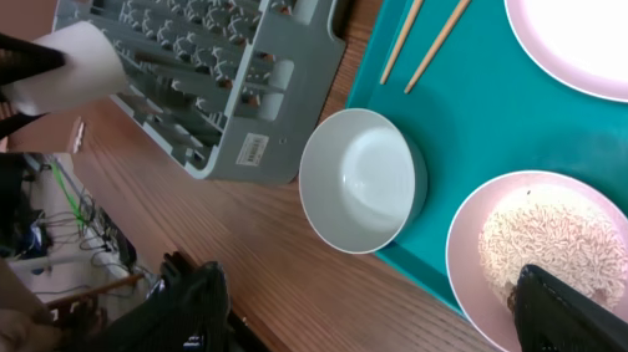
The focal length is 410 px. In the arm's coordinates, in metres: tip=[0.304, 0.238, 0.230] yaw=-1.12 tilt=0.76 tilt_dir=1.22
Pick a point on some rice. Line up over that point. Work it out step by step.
Rice: pixel (548, 230)
Where the gripper would land: (548, 211)
Gap right in the picture ≈ 0.001 m
Gap up in the picture ≈ -0.013 m
Picture right, in the arm's axes = (cos(yaw), sin(yaw)) = (cos(-1.12), sin(-1.12)) = (0.436, -0.900)
Picture up, in the arm's axes = (-sin(yaw), cos(yaw)) = (0.900, 0.436)
Move = gap right * picture right + gap up * picture up = 0.001 * (0.436, -0.900) + (-0.013) * (0.900, 0.436) = (-0.011, -0.007) m
New position = tip + move = (0.304, 0.238) + (-0.011, -0.007) = (0.293, 0.231) m
Distance to move = sqrt((-0.011)^2 + (-0.007)^2) = 0.013 m
Lined up to begin with (within 0.02 m)? 0.013 < 0.02, so yes
